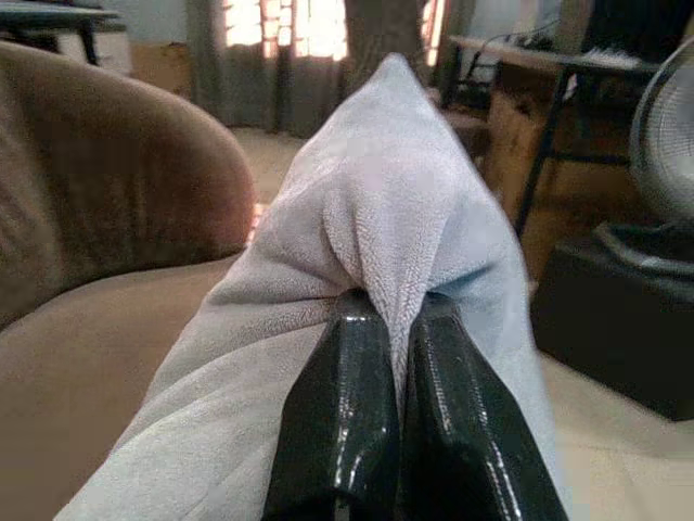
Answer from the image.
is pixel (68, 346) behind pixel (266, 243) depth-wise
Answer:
Yep
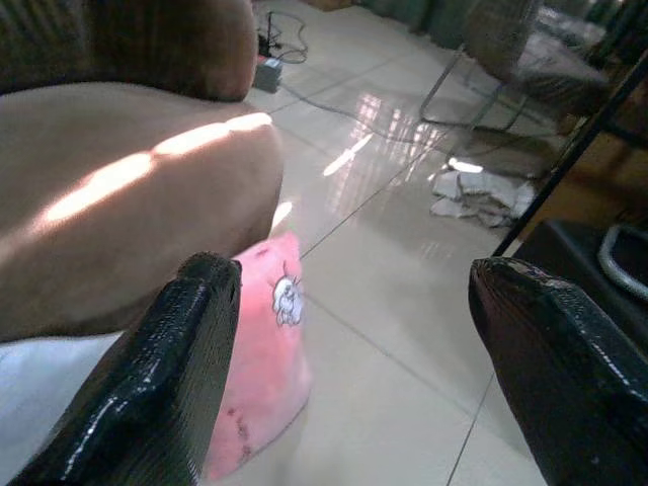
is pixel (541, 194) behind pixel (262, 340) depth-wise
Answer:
Yep
